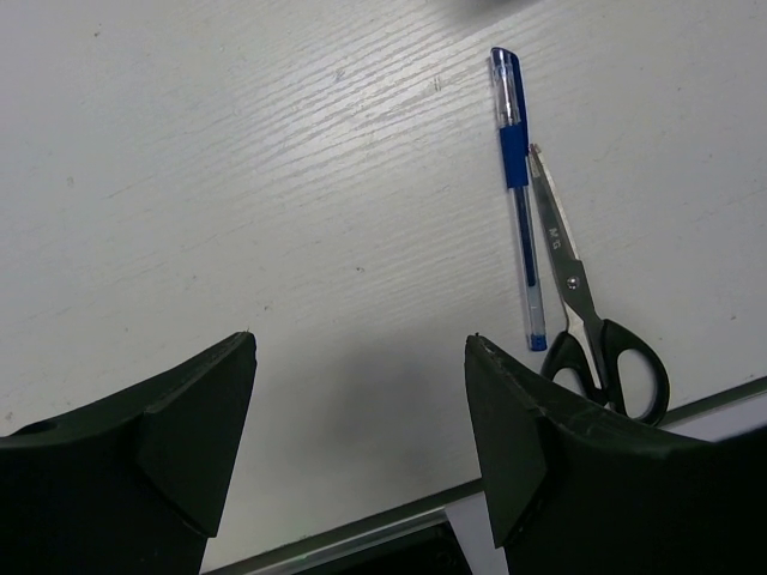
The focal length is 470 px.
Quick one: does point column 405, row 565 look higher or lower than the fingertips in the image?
lower
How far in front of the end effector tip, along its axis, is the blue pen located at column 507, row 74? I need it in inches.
~5.4in
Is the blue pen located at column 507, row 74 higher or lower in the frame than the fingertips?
higher
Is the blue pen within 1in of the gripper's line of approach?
nope
